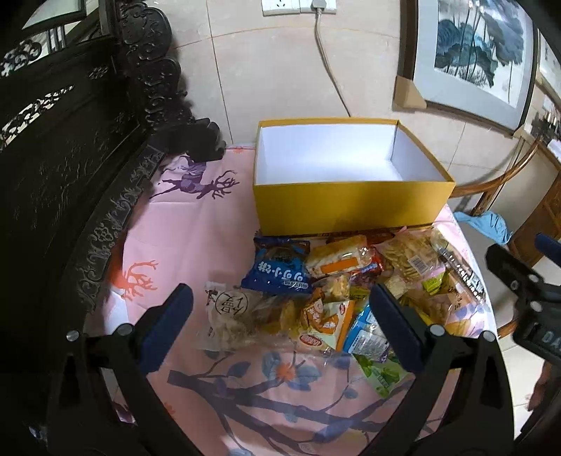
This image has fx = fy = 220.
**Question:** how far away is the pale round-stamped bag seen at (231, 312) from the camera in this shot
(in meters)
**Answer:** That's 0.246 m.

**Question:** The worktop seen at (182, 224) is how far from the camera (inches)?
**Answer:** Depth: 16.0 in.

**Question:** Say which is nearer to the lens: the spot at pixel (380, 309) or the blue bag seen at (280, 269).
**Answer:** The spot at pixel (380, 309) is closer to the camera.

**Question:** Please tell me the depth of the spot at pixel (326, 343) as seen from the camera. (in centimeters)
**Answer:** 21.2 cm.

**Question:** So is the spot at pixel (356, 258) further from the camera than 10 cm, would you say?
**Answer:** yes

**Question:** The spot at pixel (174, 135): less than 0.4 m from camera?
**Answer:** no

